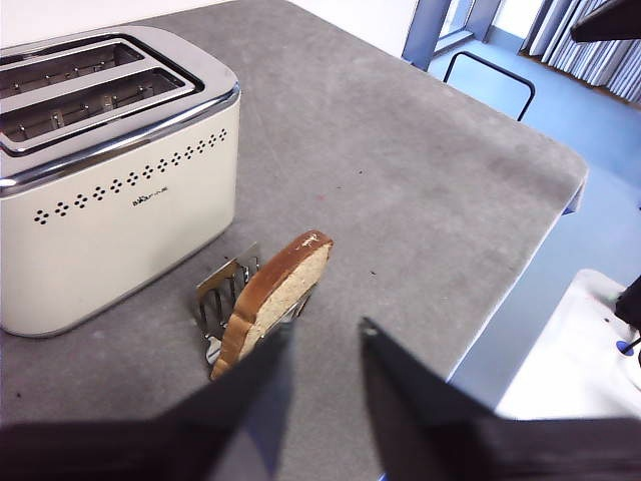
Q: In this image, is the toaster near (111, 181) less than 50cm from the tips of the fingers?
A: yes
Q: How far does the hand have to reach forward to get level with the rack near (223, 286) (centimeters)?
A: 30.5
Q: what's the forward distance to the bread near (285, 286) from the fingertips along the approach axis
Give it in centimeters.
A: 17.9
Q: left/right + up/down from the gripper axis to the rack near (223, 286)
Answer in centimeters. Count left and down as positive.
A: (+10.7, +13.4)
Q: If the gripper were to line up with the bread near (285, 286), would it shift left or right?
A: left
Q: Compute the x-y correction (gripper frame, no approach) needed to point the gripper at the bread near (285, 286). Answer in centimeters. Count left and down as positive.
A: (+3.0, +7.3)
